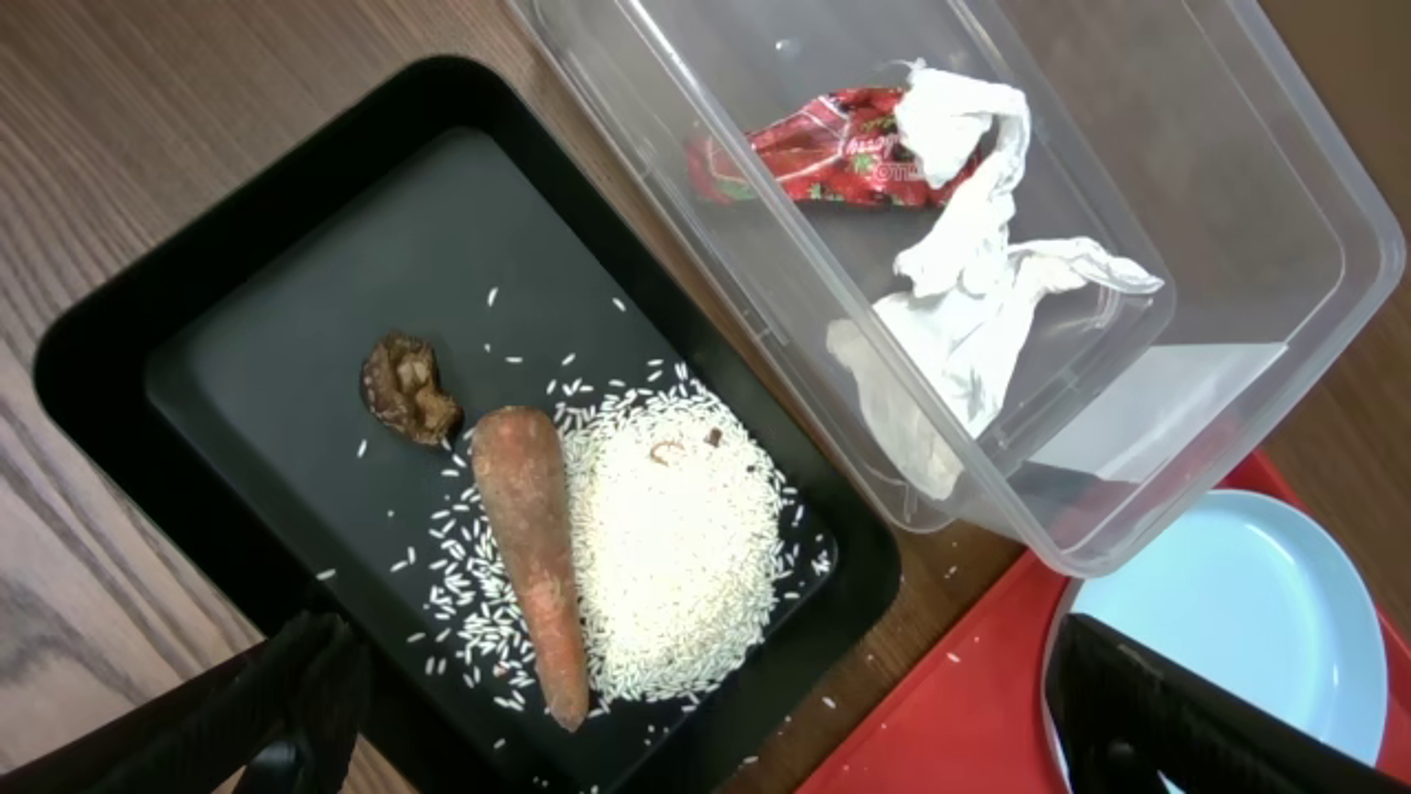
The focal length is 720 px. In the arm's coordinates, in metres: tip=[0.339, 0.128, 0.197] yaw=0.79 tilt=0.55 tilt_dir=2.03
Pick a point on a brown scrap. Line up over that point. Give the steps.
Brown scrap: pixel (408, 387)
Spot straight below the gripper: (606, 511)
Error right in the picture ≈ -0.075 m
Error up in the picture ≈ 0.048 m
Picture right, in the arm's axes = (cos(yaw), sin(yaw)) = (cos(0.79), sin(0.79)) = (0.704, 0.710)
Picture up, in the arm's axes = (-sin(yaw), cos(yaw)) = (-0.710, 0.704)
Move = error right × picture right + error up × picture up = -0.075 × (0.704, 0.710) + 0.048 × (-0.710, 0.704) = (-0.087, -0.019) m
Goal = tip + move = (0.339, 0.128) + (-0.087, -0.019) = (0.252, 0.109) m
Length of the move = √((-0.087)² + (-0.019)²) = 0.089 m
Already lined up (within 0.02 m)? 0.089 ≥ 0.02, so no
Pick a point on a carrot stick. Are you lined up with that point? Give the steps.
Carrot stick: pixel (536, 550)
Spot straight below the gripper: (606, 511)
Error right in the picture ≈ -0.027 m
Error up in the picture ≈ -0.011 m
Picture right, in the arm's axes = (cos(yaw), sin(yaw)) = (cos(0.79), sin(0.79)) = (0.704, 0.710)
Picture up, in the arm's axes = (-sin(yaw), cos(yaw)) = (-0.710, 0.704)
Move = error right × picture right + error up × picture up = -0.027 × (0.704, 0.710) + (-0.011) × (-0.710, 0.704) = (-0.011, -0.027) m
Goal = tip + move = (0.339, 0.128) + (-0.011, -0.027) = (0.328, 0.101) m
Length of the move = √((-0.011)² + (-0.027)²) = 0.029 m
Lined up (within 0.02 m)? 0.029 ≥ 0.02, so no
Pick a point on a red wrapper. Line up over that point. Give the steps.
Red wrapper: pixel (827, 151)
Spot straight below the gripper: (606, 511)
Error right in the picture ≈ 0.091 m
Error up in the picture ≈ 0.153 m
Picture right, in the arm's axes = (cos(yaw), sin(yaw)) = (cos(0.79), sin(0.79)) = (0.704, 0.710)
Picture up, in the arm's axes = (-sin(yaw), cos(yaw)) = (-0.710, 0.704)
Move = error right × picture right + error up × picture up = 0.091 × (0.704, 0.710) + 0.153 × (-0.710, 0.704) = (-0.045, 0.172) m
Goal = tip + move = (0.339, 0.128) + (-0.045, 0.172) = (0.294, 0.300) m
Length of the move = √((-0.045)² + 0.172²) = 0.178 m
Already lined up (within 0.02 m)? 0.178 ≥ 0.02, so no
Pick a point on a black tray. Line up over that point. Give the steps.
Black tray: pixel (133, 378)
Spot straight below the gripper: (606, 511)
Error right in the picture ≈ -0.175 m
Error up in the picture ≈ 0.050 m
Picture right, in the arm's axes = (cos(yaw), sin(yaw)) = (cos(0.79), sin(0.79)) = (0.704, 0.710)
Picture up, in the arm's axes = (-sin(yaw), cos(yaw)) = (-0.710, 0.704)
Move = error right × picture right + error up × picture up = -0.175 × (0.704, 0.710) + 0.050 × (-0.710, 0.704) = (-0.159, -0.089) m
Goal = tip + move = (0.339, 0.128) + (-0.159, -0.089) = (0.180, 0.039) m
Length of the move = √((-0.159)² + (-0.089)²) = 0.182 m
Already lined up (within 0.02 m)? 0.182 ≥ 0.02, so no
